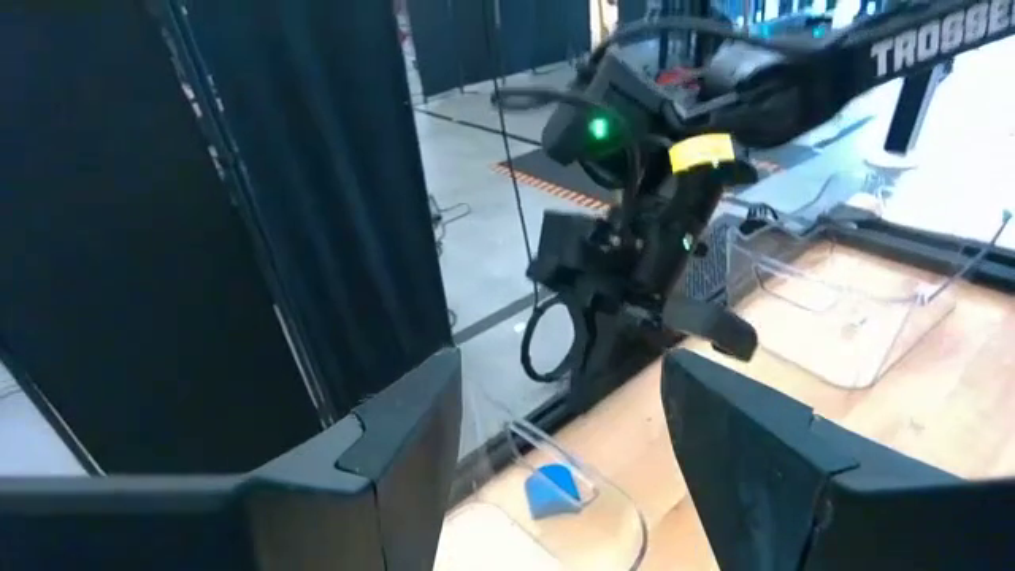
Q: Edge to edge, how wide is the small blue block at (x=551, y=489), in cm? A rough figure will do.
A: 4
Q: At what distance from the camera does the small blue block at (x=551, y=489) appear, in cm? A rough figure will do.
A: 40
